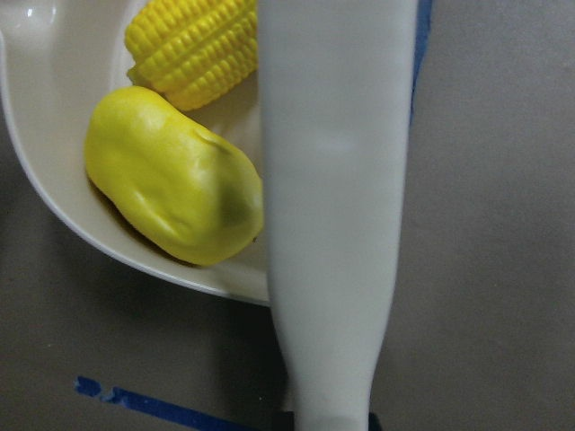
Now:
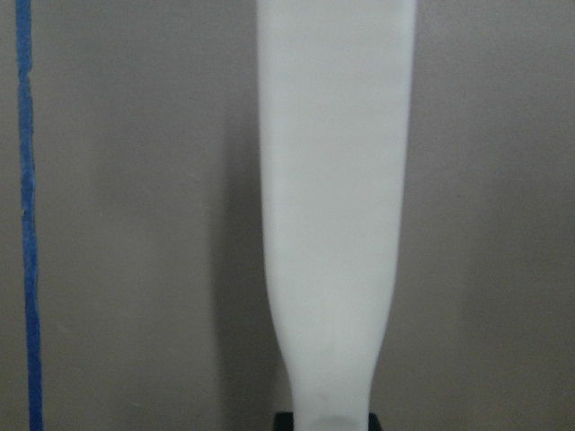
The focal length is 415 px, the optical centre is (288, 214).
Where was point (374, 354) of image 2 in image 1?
moved
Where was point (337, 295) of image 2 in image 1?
moved
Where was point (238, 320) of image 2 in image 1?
out of view
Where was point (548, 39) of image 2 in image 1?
out of view
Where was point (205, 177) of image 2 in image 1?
out of view
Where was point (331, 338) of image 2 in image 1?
moved
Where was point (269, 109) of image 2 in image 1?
moved
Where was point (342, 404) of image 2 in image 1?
moved
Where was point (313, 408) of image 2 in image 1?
moved
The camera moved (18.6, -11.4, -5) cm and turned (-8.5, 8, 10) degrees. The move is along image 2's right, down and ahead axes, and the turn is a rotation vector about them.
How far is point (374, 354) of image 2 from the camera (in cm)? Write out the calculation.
Match in image 1: it moved, so can't triangulate
Depth by eye ≈ 12.3 cm
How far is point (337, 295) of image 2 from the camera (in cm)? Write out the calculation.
Match in image 1: it moved, so can't triangulate
Depth by eye ≈ 11.6 cm
